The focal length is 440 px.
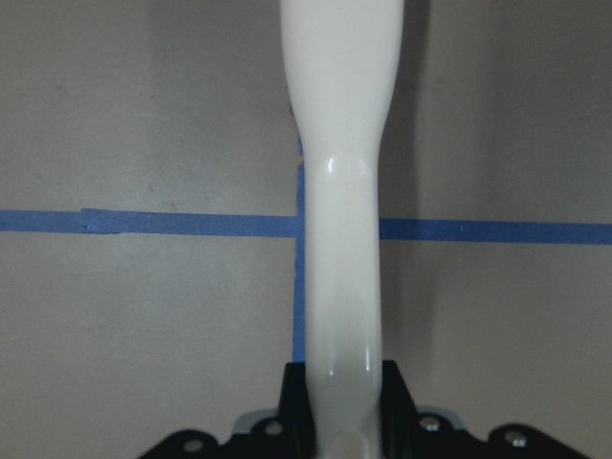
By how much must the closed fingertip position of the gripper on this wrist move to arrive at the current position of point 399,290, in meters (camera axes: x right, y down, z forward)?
(0.031, -0.030, 0.050)

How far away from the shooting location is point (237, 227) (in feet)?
0.665

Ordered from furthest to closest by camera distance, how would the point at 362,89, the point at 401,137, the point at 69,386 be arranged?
the point at 69,386 > the point at 401,137 > the point at 362,89

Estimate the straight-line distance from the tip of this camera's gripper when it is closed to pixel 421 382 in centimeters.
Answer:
7.8

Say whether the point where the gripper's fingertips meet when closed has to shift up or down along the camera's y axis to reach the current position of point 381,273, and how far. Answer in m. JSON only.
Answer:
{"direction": "up", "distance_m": 0.038}

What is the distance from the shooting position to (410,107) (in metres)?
0.192

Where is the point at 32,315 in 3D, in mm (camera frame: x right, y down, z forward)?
(-131, 40, 211)

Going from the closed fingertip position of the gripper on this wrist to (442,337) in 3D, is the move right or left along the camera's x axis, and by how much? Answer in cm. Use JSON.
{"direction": "right", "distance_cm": 5.4}

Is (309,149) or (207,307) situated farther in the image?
(207,307)

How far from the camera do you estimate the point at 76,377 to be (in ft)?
0.716

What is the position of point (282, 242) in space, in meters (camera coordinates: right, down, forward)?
(-0.011, 0.005, 0.205)

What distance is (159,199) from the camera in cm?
20.0

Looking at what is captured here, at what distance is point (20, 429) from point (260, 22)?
0.230m

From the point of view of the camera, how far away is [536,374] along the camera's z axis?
222 mm

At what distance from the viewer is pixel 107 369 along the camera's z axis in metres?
0.218

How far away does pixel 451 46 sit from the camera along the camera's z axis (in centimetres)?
18.7

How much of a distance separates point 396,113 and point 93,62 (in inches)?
5.14

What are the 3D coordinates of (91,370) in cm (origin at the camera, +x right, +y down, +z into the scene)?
(-10.6, 6.9, 21.8)

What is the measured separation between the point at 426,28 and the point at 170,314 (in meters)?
0.171

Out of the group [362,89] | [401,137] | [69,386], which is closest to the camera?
[362,89]

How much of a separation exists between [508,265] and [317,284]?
0.117 m

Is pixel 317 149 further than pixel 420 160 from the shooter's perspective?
No

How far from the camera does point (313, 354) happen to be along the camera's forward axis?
13.4 centimetres

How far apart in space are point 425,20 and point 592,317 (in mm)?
161

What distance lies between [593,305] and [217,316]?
0.596ft

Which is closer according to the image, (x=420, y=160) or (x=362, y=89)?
(x=362, y=89)

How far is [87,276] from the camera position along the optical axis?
0.679 ft
